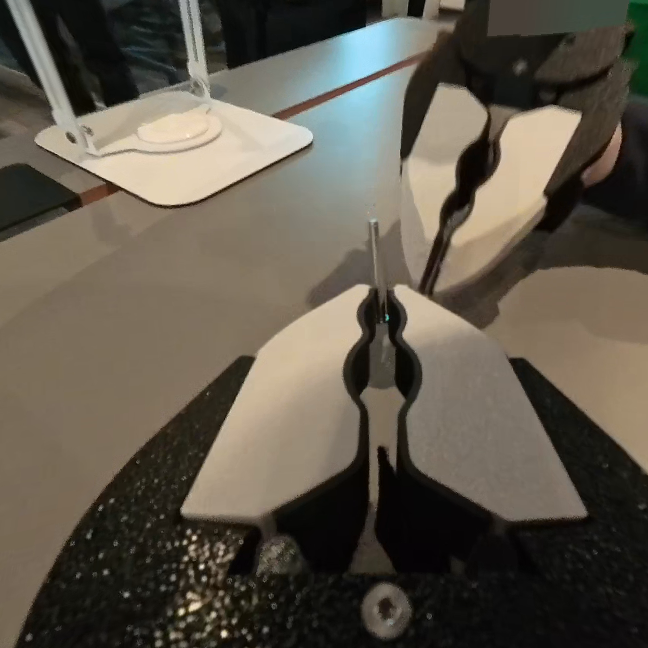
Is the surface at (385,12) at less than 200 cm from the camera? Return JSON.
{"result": false}
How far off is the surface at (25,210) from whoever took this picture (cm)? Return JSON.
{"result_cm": 34.4}
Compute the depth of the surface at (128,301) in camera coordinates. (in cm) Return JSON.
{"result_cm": 26.2}
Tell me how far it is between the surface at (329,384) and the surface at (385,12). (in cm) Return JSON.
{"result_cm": 471.5}
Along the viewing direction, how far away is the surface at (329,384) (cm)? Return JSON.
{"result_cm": 8.9}
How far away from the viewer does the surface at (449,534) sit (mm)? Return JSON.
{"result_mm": 69}
